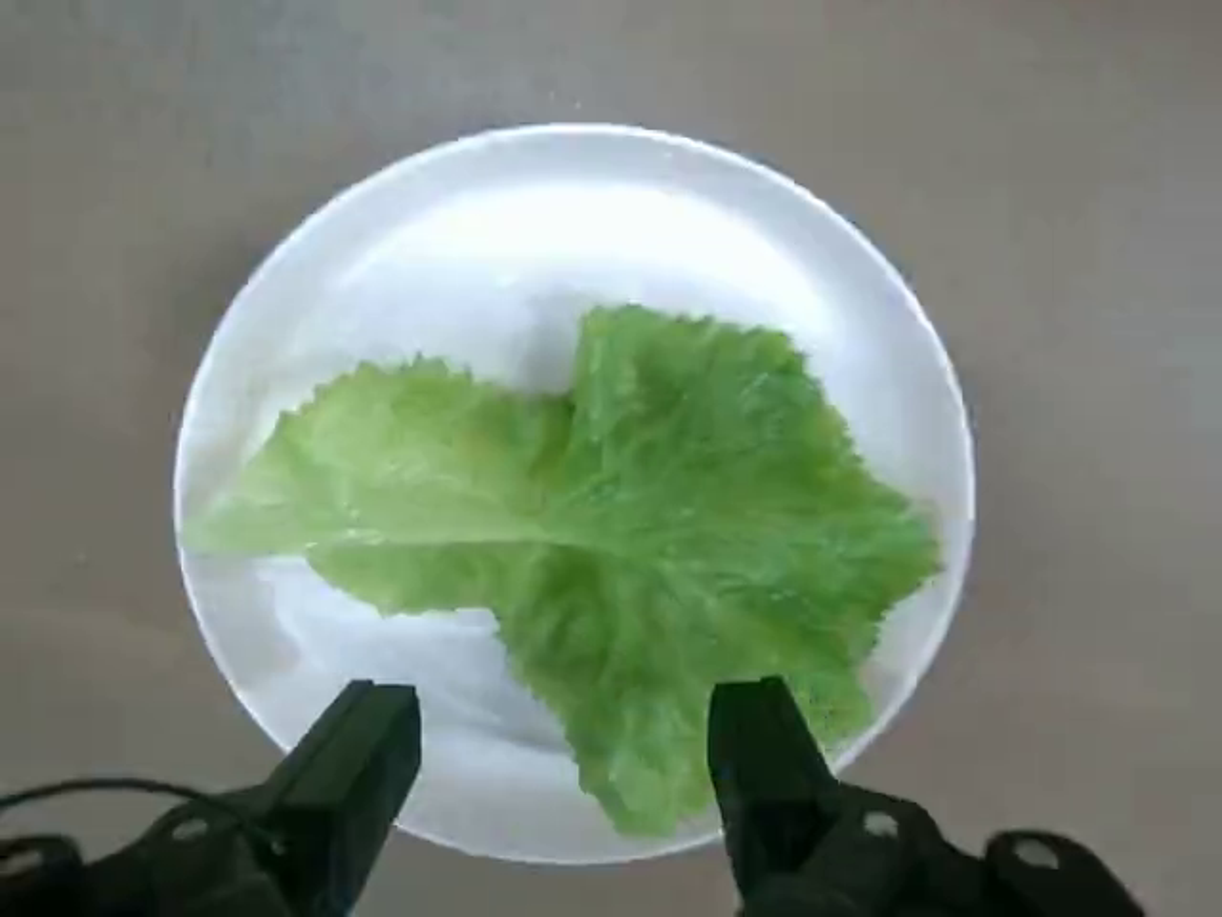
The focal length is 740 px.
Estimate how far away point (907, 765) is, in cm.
22.2
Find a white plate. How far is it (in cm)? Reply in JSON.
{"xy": [468, 256], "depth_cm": 16.0}
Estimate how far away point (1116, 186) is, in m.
0.173
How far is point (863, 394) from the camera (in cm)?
17.8
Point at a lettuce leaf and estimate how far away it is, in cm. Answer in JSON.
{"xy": [673, 530], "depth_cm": 17.8}
